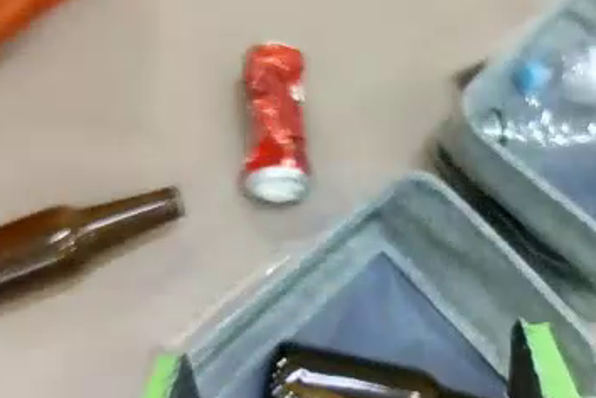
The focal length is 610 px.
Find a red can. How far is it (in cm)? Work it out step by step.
Location: (273, 120)
Edges: (246, 123), (303, 123)
Size in pixels = 303 - 246 = 57 px
Real size ≈ 4.6 cm
Depth = focal length * real size / size in pixels = 610 * 4.6 / 57 = 49.2 cm
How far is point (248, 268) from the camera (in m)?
0.46
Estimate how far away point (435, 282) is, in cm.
47.7
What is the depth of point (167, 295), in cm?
44.2
